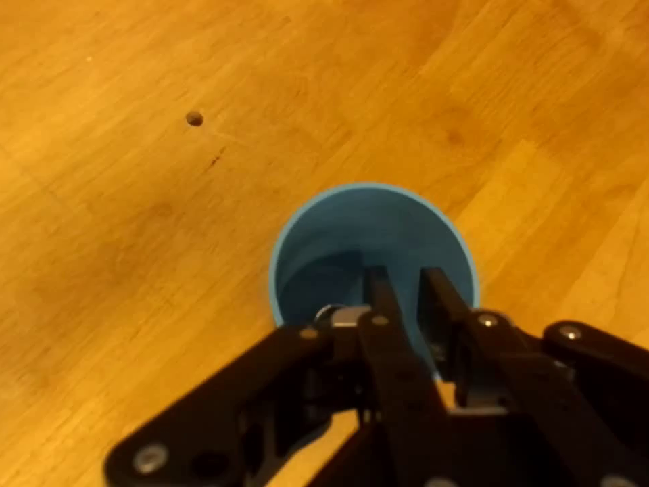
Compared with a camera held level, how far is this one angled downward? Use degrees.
About 72 degrees.
